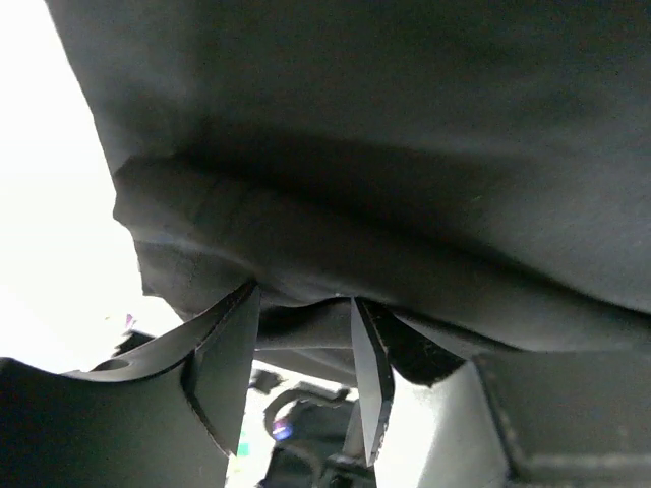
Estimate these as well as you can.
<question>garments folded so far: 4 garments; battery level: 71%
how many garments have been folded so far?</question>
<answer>4 garments</answer>
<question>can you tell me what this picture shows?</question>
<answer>a close-up of dark, folded fabric by the two fingers of a gripper, with a bright white area on the left and some blurry equipment in the background.</answer>
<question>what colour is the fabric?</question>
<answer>black or very dark grey</answer>
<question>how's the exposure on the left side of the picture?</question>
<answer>very bright and blown out</answer>
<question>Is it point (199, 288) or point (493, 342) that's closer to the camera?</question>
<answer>point (493, 342)</answer>
